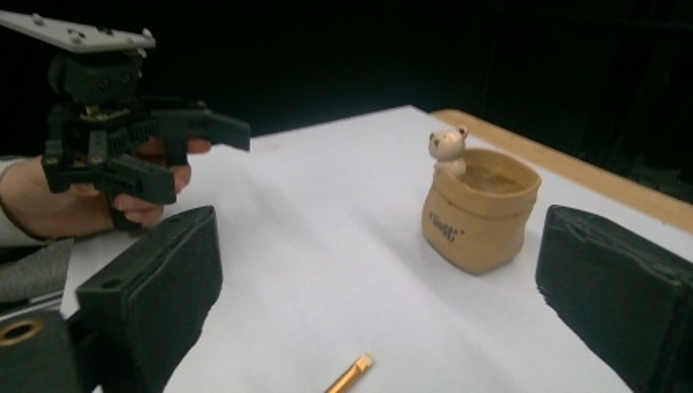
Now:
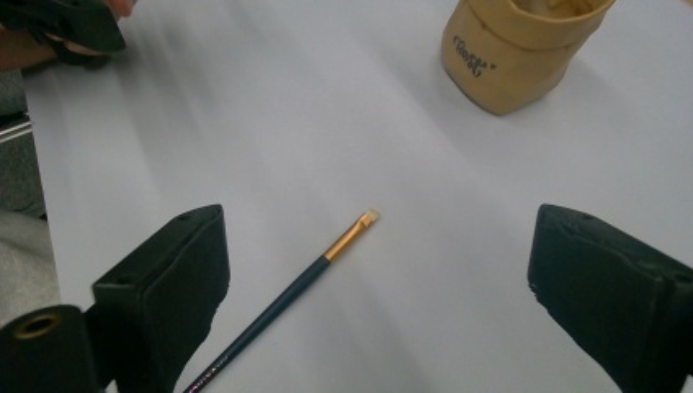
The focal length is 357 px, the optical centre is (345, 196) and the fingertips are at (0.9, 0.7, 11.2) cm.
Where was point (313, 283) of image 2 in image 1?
out of view
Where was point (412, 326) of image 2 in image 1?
out of view
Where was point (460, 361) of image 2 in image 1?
out of view
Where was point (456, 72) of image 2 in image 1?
[436, 241]
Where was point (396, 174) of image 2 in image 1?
[389, 323]
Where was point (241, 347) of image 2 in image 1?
out of view
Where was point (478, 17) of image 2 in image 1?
[444, 197]
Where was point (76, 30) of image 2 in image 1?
[145, 189]
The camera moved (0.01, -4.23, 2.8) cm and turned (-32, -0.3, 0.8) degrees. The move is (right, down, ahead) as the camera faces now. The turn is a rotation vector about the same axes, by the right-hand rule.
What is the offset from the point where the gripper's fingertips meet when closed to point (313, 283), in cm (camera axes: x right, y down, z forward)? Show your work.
Same point in image 1: out of view, so can't triangulate
Depth by eye ≈ 20.0 cm
Right of the camera = (x − centre x) × depth ÷ focal length = (313 − 345) × 20.0 ÷ 357 = -1.8 cm
Down from the camera = (y − centre y) × depth ÷ focal length = (283 − 196) × 20.0 ÷ 357 = 4.9 cm
Offset = (right, down, depth) − fingertips = (-1.8, 4.9, 20.0) − (0.9, 0.7, 11.2) = (-2.7, 4.2, 8.8) cm
Between the fingers? no
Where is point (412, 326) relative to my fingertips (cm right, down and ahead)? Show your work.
Same point in image 1: out of view, so can't triangulate
Depth by eye ≈ 18.9 cm
Right of the camera = (x − centre x) × depth ÷ focal length = (412 − 345) × 18.9 ÷ 357 = 3.5 cm
Down from the camera = (y − centre y) × depth ÷ focal length = (326 − 196) × 18.9 ÷ 357 = 6.9 cm
Offset = (right, down, depth) − fingertips = (3.5, 6.9, 18.9) − (0.9, 0.7, 11.2) = (2.6, 6.2, 7.7) cm
Between the fingers? no
